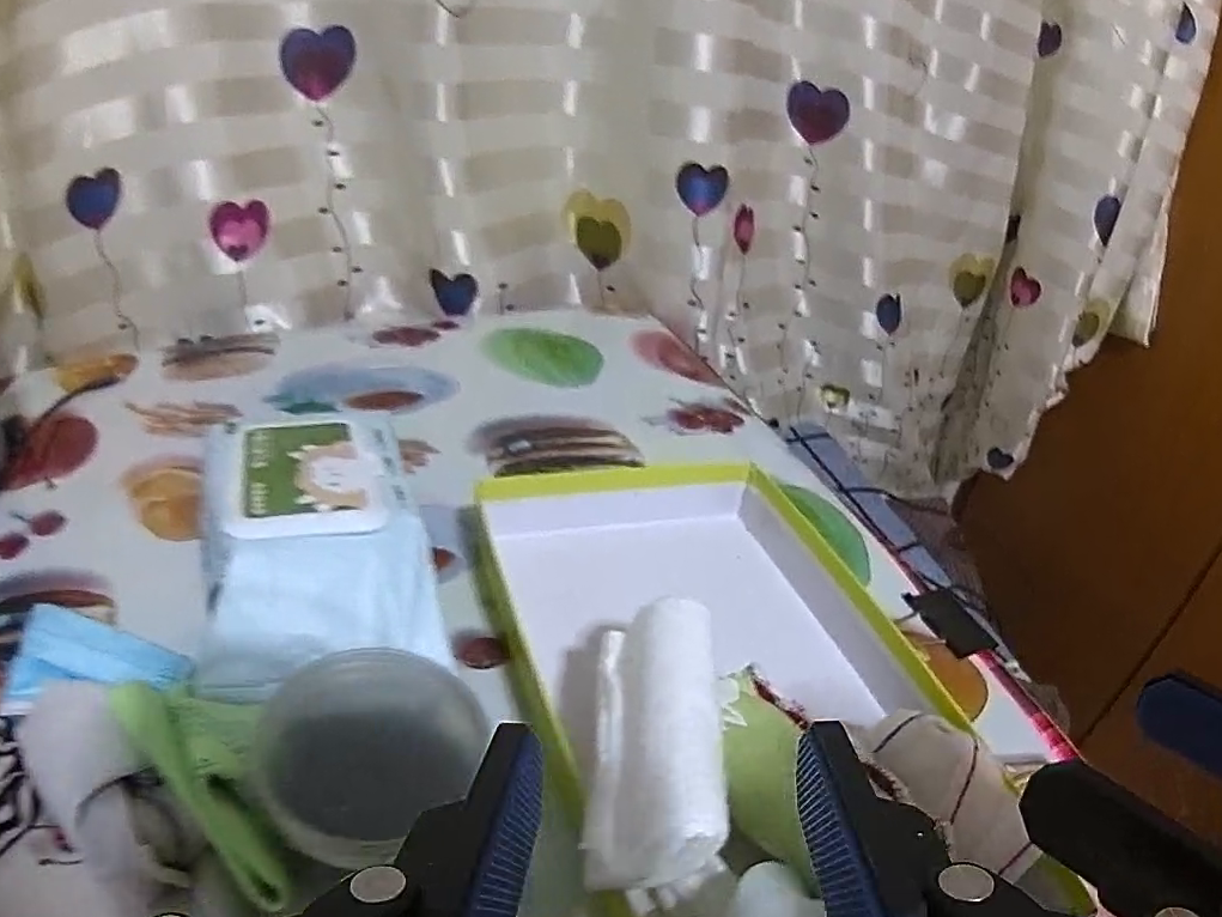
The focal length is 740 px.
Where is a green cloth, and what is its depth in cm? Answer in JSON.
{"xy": [198, 745], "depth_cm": 17.3}
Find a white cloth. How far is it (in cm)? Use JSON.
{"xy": [656, 799], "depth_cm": 20.3}
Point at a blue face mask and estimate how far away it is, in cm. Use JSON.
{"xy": [65, 648], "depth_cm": 20.5}
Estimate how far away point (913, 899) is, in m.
0.07
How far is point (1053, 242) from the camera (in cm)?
74.1
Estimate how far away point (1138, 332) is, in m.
0.79
